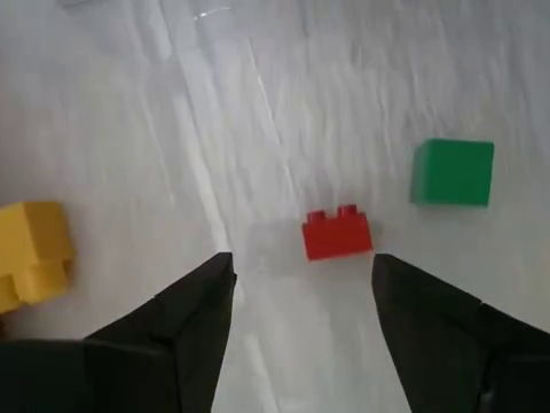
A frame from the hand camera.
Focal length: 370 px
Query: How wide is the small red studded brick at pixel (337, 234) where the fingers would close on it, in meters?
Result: Roughly 0.021 m
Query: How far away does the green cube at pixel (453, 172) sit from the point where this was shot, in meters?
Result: Roughly 0.174 m
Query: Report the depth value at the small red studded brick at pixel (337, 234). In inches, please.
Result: Roughly 7.4 in
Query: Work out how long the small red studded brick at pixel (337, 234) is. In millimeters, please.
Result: Roughly 32 mm
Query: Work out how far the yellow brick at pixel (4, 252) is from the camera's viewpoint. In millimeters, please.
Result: Roughly 211 mm
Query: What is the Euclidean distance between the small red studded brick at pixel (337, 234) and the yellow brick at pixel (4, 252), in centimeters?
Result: Roughly 18.8 cm
